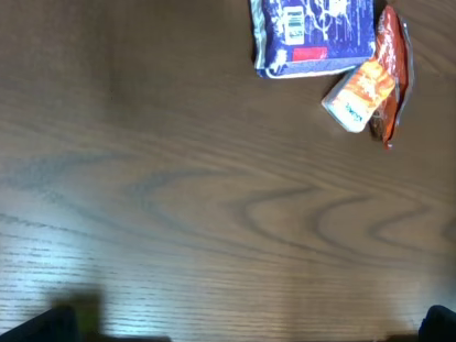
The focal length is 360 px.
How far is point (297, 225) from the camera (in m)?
0.433
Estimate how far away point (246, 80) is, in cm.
38.3
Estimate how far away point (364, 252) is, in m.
0.480
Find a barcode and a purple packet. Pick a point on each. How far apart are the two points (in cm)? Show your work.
Barcode: at (291, 15), depth ≈ 33.7 cm
Purple packet: at (315, 33), depth ≈ 34.7 cm
Offset in the image plane ≈ 2.8 cm
Depth offset = 34.7 - 33.7 = 1.0 cm
Total distance = √(offset in the image plane² + depth offset²) = √(2.8² + 1.0²) = 3.0 cm
